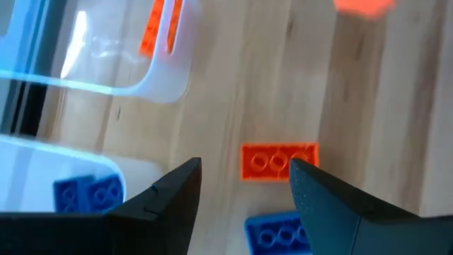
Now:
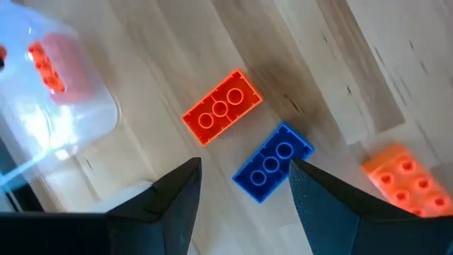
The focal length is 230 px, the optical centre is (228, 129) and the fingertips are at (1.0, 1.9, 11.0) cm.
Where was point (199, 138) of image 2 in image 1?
[243, 171]
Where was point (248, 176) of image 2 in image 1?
[259, 232]
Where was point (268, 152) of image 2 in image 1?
[290, 225]
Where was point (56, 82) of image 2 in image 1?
[155, 35]
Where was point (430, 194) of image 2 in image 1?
out of view
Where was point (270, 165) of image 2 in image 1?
[283, 236]
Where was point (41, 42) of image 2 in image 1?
out of view
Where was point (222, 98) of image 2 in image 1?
[285, 156]
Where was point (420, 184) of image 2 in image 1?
out of view
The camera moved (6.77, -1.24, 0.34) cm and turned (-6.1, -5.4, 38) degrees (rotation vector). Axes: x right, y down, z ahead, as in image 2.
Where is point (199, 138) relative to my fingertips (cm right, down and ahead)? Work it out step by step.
Same point in image 1: (243, 171)
Lens distortion: small
Corrected for the turn = (243, 171) rotated by (6.1, 5.4, -38) degrees = (278, 123)
Parallax in x = 278 - 199 = 79 px
Pixels from centre = 278 - 228 = 50 px
Depth = (focal length * move right - pixels from centre * move ahead) / parallax = (230 * 6.77 - 50 * 0.34) / 79 = (1557.1 - 17) / 79 = 1540.1 / 79 = 19.5 cm
Right of the camera = (x - centre x) * depth / focal length = (199 - 228) * 19.5 / 230 = -2.5 cm
Down from the camera = (y - centre y) * depth / focal length = (138 - 129) * 19.5 / 230 = 0.8 cm
From the fingertips = (right, down, depth) - fingertips = (-2.5, 0.8, 19.5) - (1.0, 1.9, 11.0) = (-3.5, -1.1, 8.5) cm
Would closing now pinch that exact spot? no
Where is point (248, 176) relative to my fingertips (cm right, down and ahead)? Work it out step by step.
Same point in image 1: (259, 232)
Lens distortion: small
Corrected for the turn = (259, 232) rotated by (6.1, 5.4, -38) degrees = (328, 161)
Parallax in x = 328 - 248 = 80 px
Pixels from centre = 328 - 228 = 100 px
Depth = (focal length * move right - pixels from centre * move ahead) / parallax = (230 * 6.77 - 100 * 0.34) / 80 = (1557.1 - 34) / 80 = 1523.1 / 80 = 19.0 cm
Right of the camera = (x - centre x) * depth / focal length = (248 - 228) * 19.0 / 230 = 1.7 cm
Down from the camera = (y - centre y) * depth / focal length = (176 - 129) * 19.0 / 230 = 3.9 cm
From the fingertips = (right, down, depth) - fingertips = (1.7, 3.9, 19.0) - (1.0, 1.9, 11.0) = (0.7, 2.0, 8.0) cm
Would closing now pinch that exact spot? no
